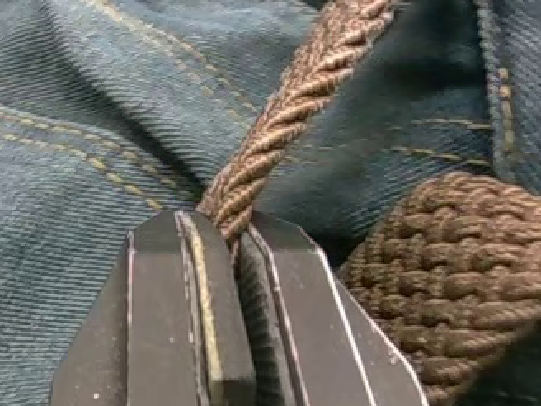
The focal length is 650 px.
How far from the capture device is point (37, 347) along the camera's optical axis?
0.307ft

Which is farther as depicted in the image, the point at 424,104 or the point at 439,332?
the point at 424,104

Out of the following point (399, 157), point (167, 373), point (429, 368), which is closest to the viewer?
point (167, 373)

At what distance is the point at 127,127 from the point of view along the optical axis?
0.116 meters

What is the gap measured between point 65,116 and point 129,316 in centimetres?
6.6

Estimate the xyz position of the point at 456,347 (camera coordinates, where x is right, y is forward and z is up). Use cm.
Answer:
(2.1, 7.9, -1.7)

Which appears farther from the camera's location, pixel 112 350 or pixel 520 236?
pixel 520 236

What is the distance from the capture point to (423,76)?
117 mm

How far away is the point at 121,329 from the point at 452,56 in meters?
0.077

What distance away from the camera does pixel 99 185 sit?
0.110 metres

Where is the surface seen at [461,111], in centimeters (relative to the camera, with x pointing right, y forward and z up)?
(3.0, 11.1, 1.5)

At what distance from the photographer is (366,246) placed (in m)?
0.102

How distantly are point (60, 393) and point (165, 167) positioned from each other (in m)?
0.061

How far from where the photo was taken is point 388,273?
0.094 m

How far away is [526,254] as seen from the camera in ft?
0.264

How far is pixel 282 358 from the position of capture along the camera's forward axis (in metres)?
0.063

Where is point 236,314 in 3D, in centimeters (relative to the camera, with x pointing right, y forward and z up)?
(-0.4, 6.8, -1.2)

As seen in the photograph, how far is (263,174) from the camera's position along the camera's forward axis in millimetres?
83

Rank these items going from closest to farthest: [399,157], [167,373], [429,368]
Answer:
[167,373], [429,368], [399,157]

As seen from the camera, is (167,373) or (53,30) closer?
(167,373)

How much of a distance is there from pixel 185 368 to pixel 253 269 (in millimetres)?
17
